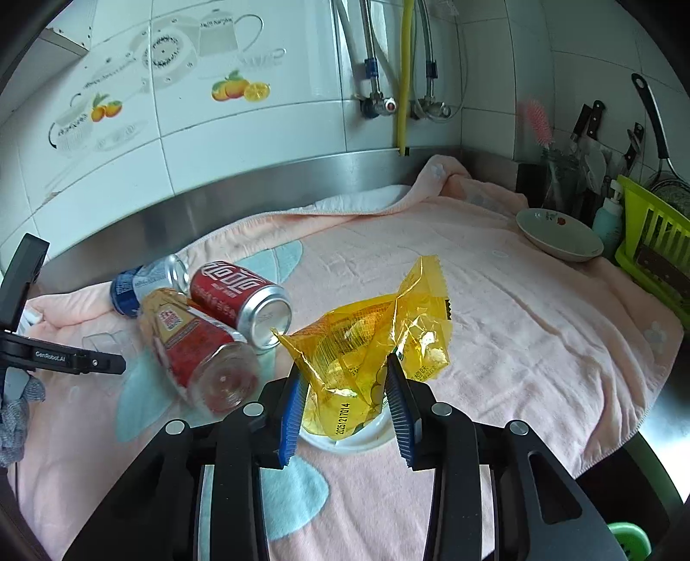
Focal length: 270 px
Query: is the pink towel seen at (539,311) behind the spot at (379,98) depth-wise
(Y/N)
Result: N.
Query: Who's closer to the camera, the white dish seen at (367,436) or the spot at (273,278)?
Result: white dish seen at (367,436)
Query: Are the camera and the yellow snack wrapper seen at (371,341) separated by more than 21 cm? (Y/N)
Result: N.
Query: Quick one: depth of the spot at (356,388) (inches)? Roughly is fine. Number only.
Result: 4
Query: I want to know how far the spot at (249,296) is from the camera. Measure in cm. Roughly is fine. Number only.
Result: 20
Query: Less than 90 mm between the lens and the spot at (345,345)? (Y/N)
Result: N.
